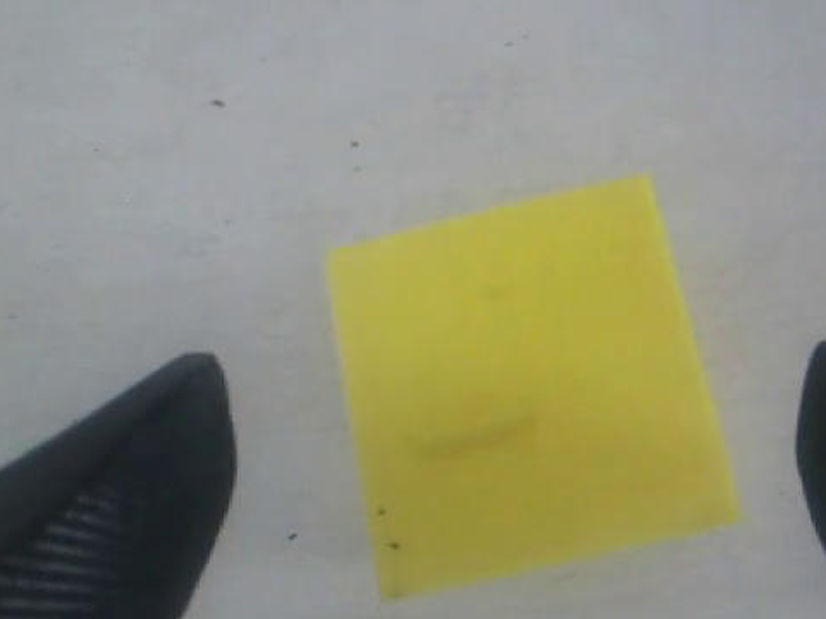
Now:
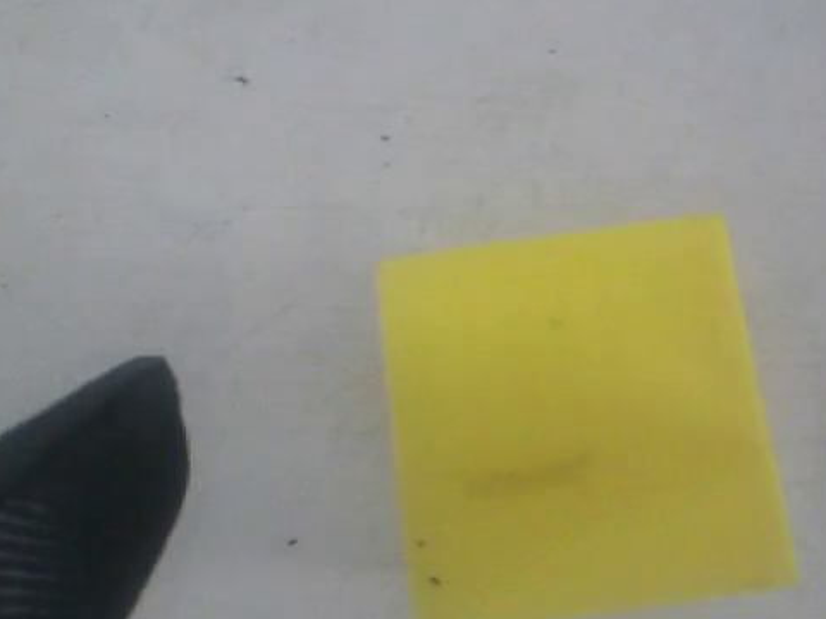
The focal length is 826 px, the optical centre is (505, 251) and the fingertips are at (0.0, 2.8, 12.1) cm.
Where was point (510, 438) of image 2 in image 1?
[458, 405]
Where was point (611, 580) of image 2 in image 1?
[560, 532]
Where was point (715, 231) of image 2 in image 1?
[641, 189]
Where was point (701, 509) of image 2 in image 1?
[642, 457]
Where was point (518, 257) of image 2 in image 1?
[459, 234]
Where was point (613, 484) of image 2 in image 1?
[557, 441]
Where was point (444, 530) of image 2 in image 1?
[401, 497]
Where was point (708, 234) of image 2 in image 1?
[634, 193]
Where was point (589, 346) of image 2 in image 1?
[528, 313]
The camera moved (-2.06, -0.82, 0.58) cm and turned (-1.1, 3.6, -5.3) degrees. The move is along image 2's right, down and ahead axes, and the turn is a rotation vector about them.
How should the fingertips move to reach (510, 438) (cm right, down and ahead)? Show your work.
In image 1: (458, 405)
Lens distortion: small
Corrected for the turn = (458, 405) rotated by (1.1, -3.6, 5.3) degrees = (393, 382)
Shift in x = 393 − 510 = -117 px
Pixels from centre = 393 − 505 = -112 px
Depth = (focal length × move right − pixels from centre × move ahead) ÷ shift = (826 × (-2.06) − (-112) × 0.58) ÷ (-117) = (-1701.56 − (-64.96)) ÷ (-117) = -1636.6 ÷ (-117) = 14.0 cm
Right of the camera = (x − centre x) × depth ÷ focal length = (510 − 505) × 14.0 ÷ 826 = 0.1 cm
Down from the camera = (y − centre y) × depth ÷ focal length = (438 − 251) × 14.0 ÷ 826 = 3.2 cm
From the fingertips = (right, down, depth) − fingertips = (0.1, 3.2, 14.0) − (0.0, 2.8, 12.1) = (0.1, 0.4, 1.9) cm
Between the fingers? no
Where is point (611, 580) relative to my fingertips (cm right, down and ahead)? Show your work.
In image 1: (560, 532)
Lens distortion: small
Corrected for the turn = (560, 532) rotated by (1.1, -3.6, 5.3) degrees = (483, 516)
Shift in x = 483 − 611 = -128 px
Pixels from centre = 483 − 505 = -22 px
Depth = (focal length × move right − pixels from centre × move ahead) ÷ shift = (826 × (-2.06) − (-22) × 0.58) ÷ (-128) = (-1701.56 − (-12.76)) ÷ (-128) = -1688.8 ÷ (-128) = 13.2 cm
Right of the camera = (x − centre x) × depth ÷ focal length = (611 − 505) × 13.2 ÷ 826 = 1.7 cm
Down from the camera = (y − centre y) × depth ÷ focal length = (580 − 251) × 13.2 ÷ 826 = 5.3 cm
From the fingertips = (right, down, depth) − fingertips = (1.7, 5.3, 13.2) − (0.0, 2.8, 12.1) = (1.7, 2.5, 1.1) cm
Between the fingers? no
